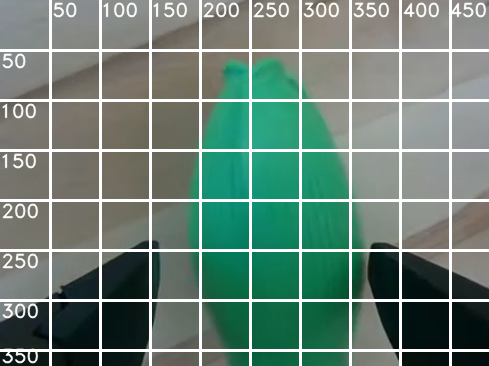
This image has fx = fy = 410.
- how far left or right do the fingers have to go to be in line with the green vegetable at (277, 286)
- 0.3 cm to the right
